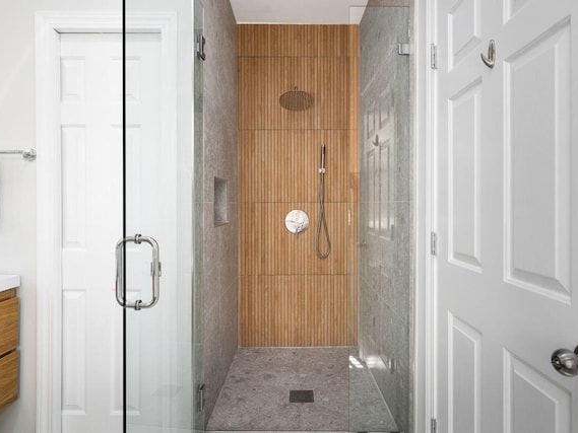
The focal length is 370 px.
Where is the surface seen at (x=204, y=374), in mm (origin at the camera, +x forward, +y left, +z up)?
(1768, 396, -746)

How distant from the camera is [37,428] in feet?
6.38

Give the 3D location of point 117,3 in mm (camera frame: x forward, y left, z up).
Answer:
(1955, 888, 1105)

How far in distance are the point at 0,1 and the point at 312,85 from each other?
197cm

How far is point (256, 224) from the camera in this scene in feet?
10.0

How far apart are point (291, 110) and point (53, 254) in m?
1.94

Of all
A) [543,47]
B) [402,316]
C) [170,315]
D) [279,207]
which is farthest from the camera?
[279,207]

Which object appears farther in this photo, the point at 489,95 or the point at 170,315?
the point at 170,315

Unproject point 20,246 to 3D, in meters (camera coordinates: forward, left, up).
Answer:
(1.93, 1.37, -0.16)

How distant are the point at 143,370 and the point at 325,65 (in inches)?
101

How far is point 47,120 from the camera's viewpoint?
75.3 inches

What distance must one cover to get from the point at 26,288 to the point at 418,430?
199 centimetres

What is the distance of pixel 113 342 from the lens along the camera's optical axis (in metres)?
2.01

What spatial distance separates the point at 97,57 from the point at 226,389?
2.06 metres

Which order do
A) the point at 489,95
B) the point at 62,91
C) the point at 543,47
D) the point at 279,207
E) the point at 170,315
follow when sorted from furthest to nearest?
the point at 279,207
the point at 62,91
the point at 170,315
the point at 489,95
the point at 543,47

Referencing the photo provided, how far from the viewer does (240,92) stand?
300 cm

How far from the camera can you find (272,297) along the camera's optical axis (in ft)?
10.1

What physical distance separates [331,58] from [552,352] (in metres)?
2.69

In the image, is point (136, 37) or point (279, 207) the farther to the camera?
point (279, 207)

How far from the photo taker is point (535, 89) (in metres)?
0.89

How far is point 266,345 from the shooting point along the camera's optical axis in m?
3.05

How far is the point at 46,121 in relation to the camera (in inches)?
75.2

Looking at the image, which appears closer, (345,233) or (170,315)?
(170,315)
